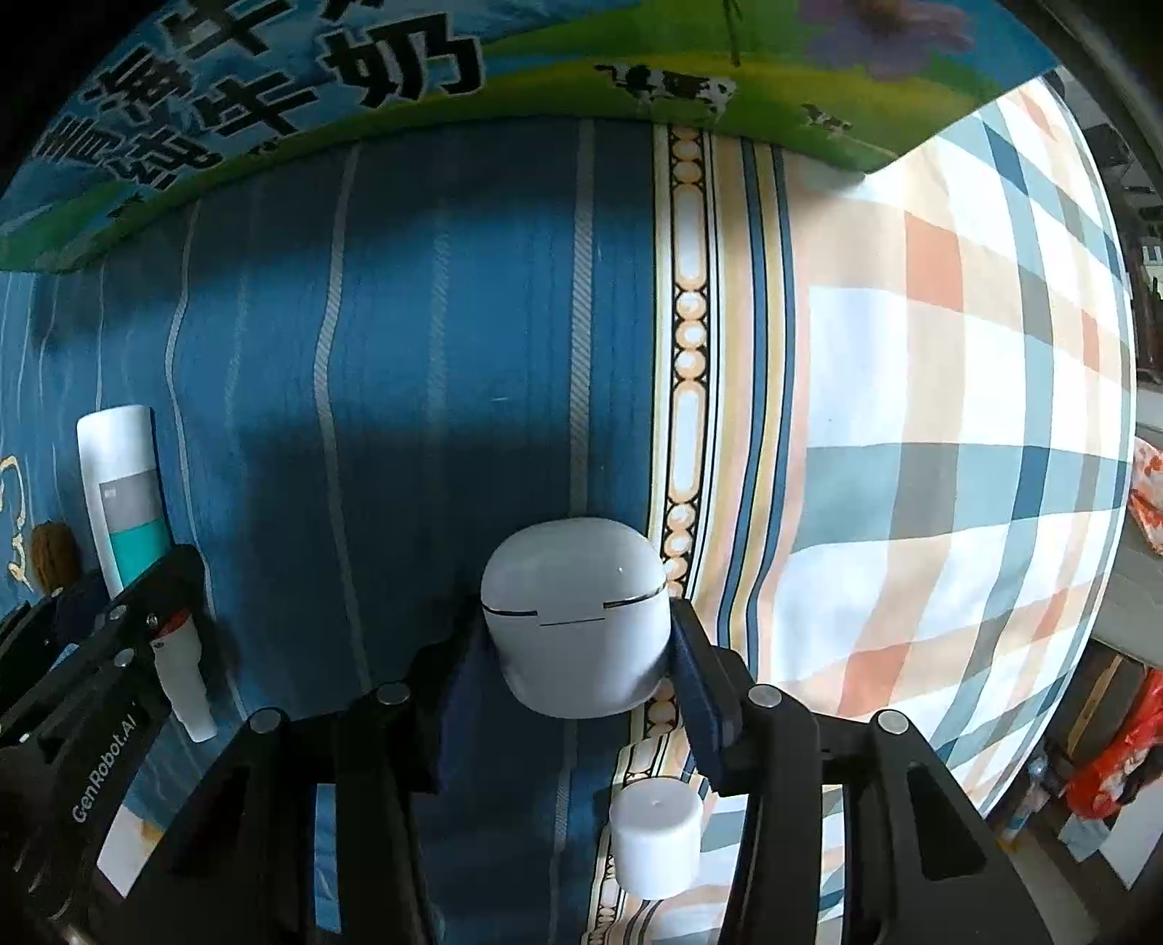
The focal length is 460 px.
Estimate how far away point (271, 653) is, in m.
0.117
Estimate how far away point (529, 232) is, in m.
0.094
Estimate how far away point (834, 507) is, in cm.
11.8
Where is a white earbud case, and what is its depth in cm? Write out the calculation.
Pixel: (577, 618)
Edges: (489, 634), (668, 603)
Apparent size = √((668 - 489)² + (634 - 603)²) = 182 px
Actual size ≈ 4.1 cm
Distance = focal length × actual size / apparent size = 460 × 4.1 / 182 = 10.4 cm
